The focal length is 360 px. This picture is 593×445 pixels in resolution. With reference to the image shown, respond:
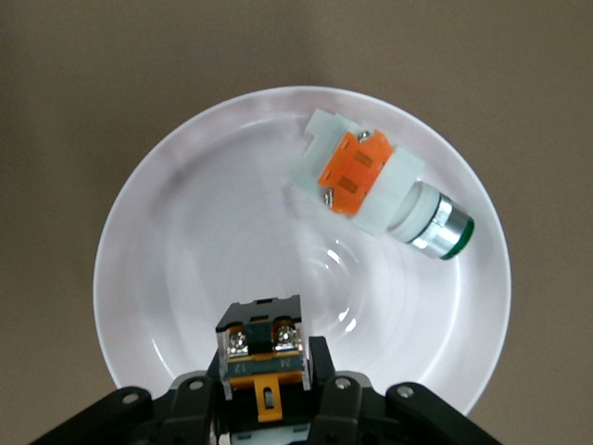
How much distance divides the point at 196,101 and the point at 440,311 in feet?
0.505

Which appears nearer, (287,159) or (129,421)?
(129,421)

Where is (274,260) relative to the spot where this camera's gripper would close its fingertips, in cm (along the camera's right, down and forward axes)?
(-0.1, -4.2, 0.9)

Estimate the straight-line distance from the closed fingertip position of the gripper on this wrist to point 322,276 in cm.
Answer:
4.2

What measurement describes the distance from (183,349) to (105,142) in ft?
0.343

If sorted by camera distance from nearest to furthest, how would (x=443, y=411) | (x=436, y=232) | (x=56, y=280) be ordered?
(x=443, y=411) → (x=436, y=232) → (x=56, y=280)

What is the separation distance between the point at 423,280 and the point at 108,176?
158 mm

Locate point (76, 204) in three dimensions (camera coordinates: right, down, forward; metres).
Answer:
(-0.104, -0.009, 0.167)

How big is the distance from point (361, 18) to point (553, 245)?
14.6 cm

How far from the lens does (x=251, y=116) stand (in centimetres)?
15.4

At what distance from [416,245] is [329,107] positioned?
0.069 m

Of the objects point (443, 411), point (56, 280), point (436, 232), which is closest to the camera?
point (443, 411)

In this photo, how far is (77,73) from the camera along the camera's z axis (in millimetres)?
161

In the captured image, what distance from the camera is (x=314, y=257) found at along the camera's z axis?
173 mm

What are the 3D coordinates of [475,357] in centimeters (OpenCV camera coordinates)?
(8.4, 6.3, 16.8)

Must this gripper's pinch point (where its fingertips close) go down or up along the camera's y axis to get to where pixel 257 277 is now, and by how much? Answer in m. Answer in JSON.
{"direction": "up", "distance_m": 0.034}

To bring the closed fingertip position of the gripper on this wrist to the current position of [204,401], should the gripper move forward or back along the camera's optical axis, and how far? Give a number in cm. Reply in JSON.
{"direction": "back", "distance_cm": 5.8}

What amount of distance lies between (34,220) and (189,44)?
0.357 feet

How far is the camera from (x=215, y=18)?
0.528 feet

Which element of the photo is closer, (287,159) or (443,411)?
(443,411)

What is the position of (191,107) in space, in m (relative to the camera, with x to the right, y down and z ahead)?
(-0.049, -0.054, 0.165)

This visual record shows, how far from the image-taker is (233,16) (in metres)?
0.161

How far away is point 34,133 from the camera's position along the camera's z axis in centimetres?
16.3

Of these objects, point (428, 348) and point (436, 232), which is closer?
point (436, 232)

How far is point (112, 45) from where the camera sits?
6.31 inches

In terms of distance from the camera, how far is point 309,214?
17.1cm

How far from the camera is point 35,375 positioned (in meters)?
0.174
